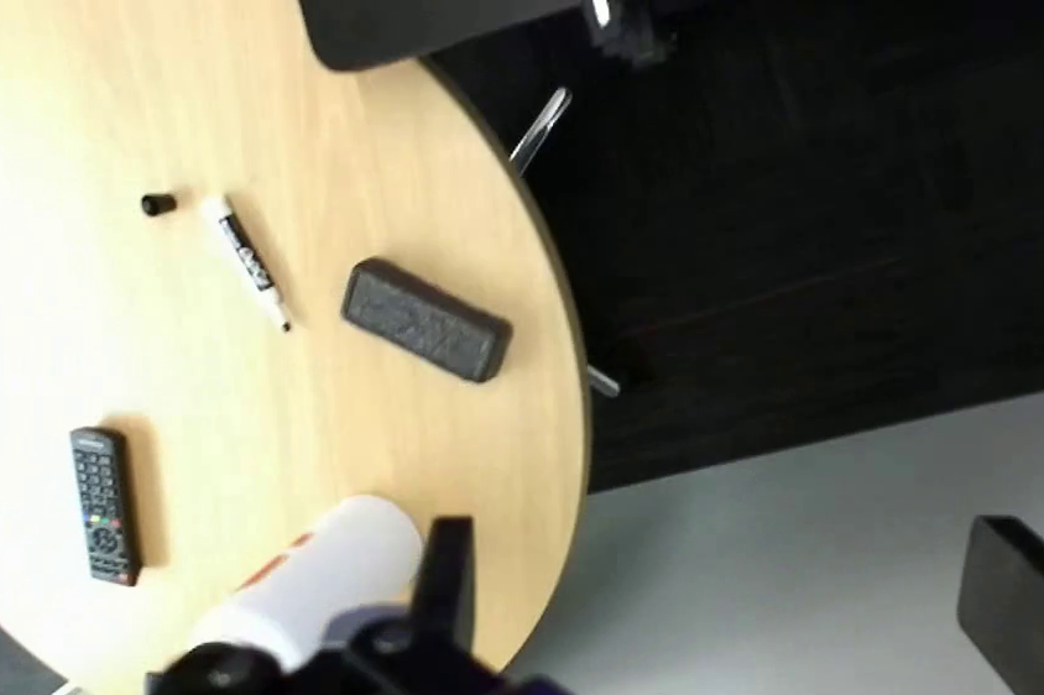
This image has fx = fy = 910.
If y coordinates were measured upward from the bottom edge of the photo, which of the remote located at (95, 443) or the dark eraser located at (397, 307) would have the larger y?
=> the dark eraser
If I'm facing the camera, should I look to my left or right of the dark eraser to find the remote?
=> right
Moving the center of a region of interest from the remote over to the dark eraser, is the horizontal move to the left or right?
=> right
